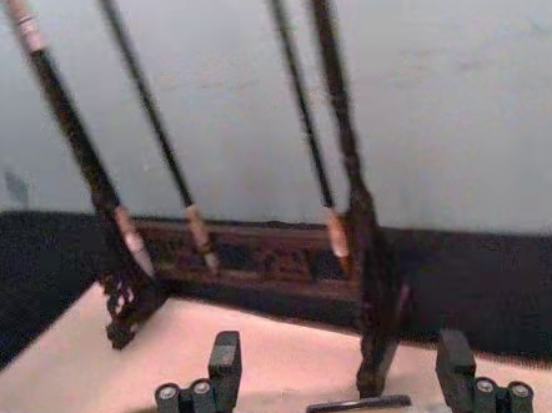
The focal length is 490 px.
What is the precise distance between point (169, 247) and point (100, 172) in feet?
0.283

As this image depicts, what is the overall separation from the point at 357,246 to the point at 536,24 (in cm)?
21.8

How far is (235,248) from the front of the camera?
42.6 cm

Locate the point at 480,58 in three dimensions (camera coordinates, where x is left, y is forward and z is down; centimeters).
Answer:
(-16.6, 38.4, -12.1)

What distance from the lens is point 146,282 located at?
496 mm

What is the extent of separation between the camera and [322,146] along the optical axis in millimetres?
511

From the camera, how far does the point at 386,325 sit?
0.359 meters

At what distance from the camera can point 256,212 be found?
24.30 inches

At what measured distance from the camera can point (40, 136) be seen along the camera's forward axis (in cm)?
75.9

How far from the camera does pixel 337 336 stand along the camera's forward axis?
40.7 cm

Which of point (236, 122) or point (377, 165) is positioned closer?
point (377, 165)

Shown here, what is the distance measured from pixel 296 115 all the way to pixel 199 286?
20.7 cm

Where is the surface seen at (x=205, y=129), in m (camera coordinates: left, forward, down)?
(0.082, 0.581, -0.091)

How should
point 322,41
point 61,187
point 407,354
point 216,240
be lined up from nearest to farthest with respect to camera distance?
point 322,41, point 407,354, point 216,240, point 61,187

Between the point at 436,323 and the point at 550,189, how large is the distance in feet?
0.524

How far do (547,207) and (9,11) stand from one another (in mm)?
464

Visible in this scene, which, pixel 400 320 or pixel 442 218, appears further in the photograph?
pixel 442 218

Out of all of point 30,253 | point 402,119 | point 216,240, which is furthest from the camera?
point 30,253

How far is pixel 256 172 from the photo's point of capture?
0.580m

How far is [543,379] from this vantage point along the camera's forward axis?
1.021 ft

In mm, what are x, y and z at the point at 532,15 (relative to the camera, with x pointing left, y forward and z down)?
(-192, 348, -144)

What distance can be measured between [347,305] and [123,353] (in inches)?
8.54
